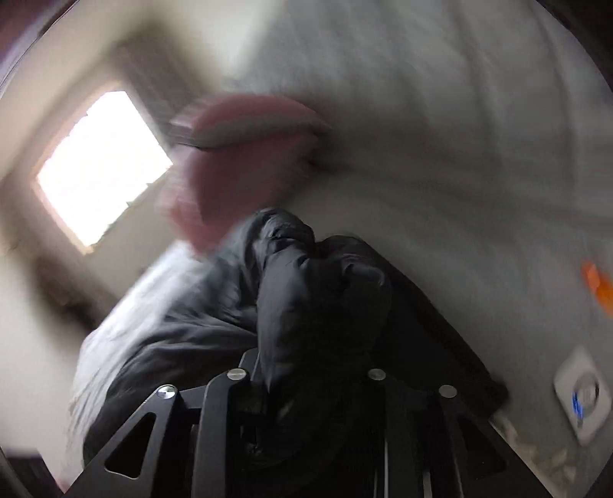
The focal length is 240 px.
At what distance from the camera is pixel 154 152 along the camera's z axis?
176.4 centimetres

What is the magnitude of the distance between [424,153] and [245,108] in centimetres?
49.2

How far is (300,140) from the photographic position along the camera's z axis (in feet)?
2.12

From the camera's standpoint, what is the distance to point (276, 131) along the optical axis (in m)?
0.60

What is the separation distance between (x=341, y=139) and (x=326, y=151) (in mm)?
86

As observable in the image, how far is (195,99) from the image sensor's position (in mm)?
1582

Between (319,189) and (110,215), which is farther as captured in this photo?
(110,215)

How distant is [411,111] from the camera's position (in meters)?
0.41

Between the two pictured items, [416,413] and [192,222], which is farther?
[192,222]

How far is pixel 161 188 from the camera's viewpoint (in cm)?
189.7

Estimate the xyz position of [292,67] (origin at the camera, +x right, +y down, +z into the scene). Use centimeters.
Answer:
(-4.6, -66.8, 59.2)

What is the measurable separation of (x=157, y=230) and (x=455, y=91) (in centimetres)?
245.8

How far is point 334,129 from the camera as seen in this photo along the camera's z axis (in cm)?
65.9

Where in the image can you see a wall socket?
(582, 398)

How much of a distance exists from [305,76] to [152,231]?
2091 mm

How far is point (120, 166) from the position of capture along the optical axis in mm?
1635

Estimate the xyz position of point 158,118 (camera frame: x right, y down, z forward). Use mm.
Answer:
(-1340, -1336, 1526)

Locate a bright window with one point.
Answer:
(104, 169)

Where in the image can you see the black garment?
[318,299]

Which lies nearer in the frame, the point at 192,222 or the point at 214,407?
the point at 214,407
